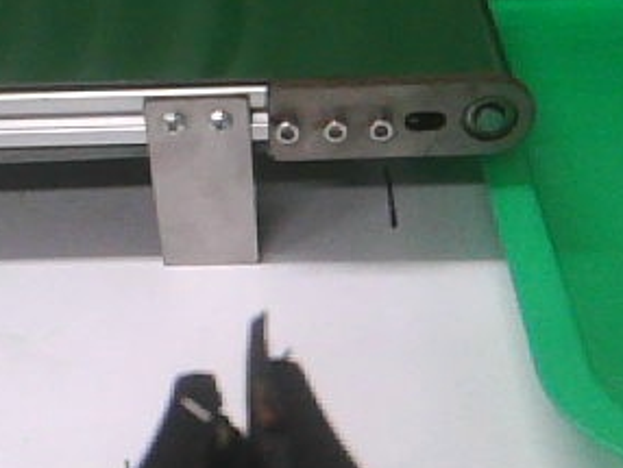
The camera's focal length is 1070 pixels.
The distance between the camera and pixel 619,181 comes out to 15.8 inches.
Between pixel 221,212 and pixel 249,159, the distance is 0.9 inches.
Between pixel 619,181 and pixel 543,414, the distance is 4.7 inches.
The scene depth at pixel 249,159 is 13.4 inches.
The distance from pixel 99,88 to pixel 447,3 is 4.9 inches.
Pixel 382,125 lies at roughly 12.9 inches from the camera.
In camera coordinates, pixel 447,3 has a depth of 14.5 inches.
